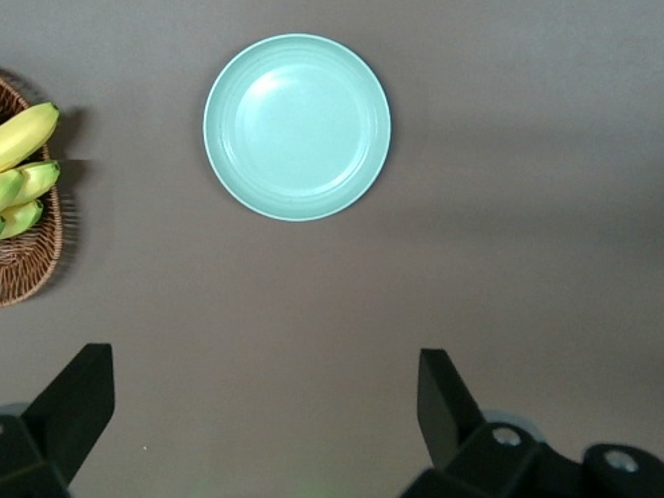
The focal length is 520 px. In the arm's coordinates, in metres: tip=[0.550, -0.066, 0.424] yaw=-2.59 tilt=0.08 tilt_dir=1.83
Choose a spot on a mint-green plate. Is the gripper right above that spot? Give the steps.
Mint-green plate: at (297, 121)
Going straight down, the gripper lands at: (298, 176)
Gap right in the picture ≈ 0.000 m
Gap up in the picture ≈ 0.061 m
Picture right, in the arm's axes = (cos(yaw), sin(yaw)) = (cos(-2.59), sin(-2.59)) = (-0.852, -0.524)
Picture up, in the arm's axes = (-sin(yaw), cos(yaw)) = (0.524, -0.852)
Move = gap right × picture right + gap up × picture up = 0.000 × (-0.852, -0.524) + 0.061 × (0.524, -0.852) = (0.032, -0.052) m
New position = tip + move = (0.550, -0.066) + (0.032, -0.052) = (0.582, -0.118) m
Distance to move = √(0.032² + (-0.052)²) = 0.061 m
Lined up (within 0.02 m)? 0.061 ≥ 0.02, so no
